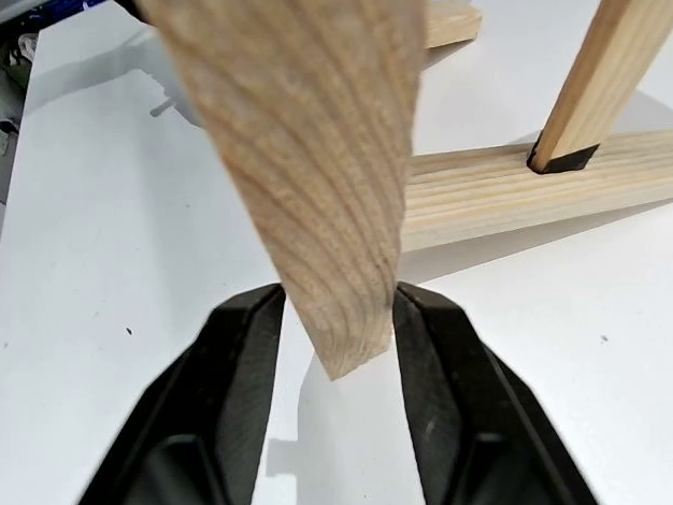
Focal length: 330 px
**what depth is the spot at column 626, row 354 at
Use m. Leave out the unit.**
0.15

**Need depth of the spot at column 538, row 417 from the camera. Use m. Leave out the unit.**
0.06

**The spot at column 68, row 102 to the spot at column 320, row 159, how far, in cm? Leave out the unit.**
44

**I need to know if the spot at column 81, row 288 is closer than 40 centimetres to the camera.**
Yes

